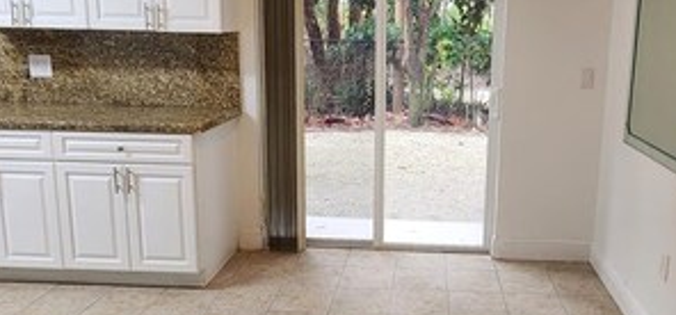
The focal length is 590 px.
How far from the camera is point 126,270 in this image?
329 cm

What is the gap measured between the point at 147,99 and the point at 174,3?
702 millimetres

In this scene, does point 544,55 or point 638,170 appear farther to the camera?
point 544,55

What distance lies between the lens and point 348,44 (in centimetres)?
357

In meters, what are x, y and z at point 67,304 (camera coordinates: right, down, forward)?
(-1.30, 0.72, 3.15)

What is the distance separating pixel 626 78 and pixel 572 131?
530mm

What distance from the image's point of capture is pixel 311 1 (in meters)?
3.55

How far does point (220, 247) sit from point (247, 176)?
464 millimetres

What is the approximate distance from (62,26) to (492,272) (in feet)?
8.87

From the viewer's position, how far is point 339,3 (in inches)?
139

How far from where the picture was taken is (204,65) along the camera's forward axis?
3569 mm

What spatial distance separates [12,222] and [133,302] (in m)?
0.77

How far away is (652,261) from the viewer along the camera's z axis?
2.54 m

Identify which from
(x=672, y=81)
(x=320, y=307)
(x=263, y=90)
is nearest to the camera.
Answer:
(x=672, y=81)

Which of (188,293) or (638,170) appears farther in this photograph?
(188,293)

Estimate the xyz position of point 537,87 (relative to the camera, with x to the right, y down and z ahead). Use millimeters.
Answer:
(1174, -406, 3294)

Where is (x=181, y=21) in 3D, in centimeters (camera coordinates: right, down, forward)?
(-80, -72, 323)

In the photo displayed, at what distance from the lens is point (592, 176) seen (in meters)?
3.37

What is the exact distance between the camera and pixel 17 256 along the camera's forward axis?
334cm

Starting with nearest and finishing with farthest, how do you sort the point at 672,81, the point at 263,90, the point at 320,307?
1. the point at 672,81
2. the point at 320,307
3. the point at 263,90

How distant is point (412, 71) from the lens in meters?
3.56

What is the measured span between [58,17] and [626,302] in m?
3.27

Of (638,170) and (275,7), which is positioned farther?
(275,7)
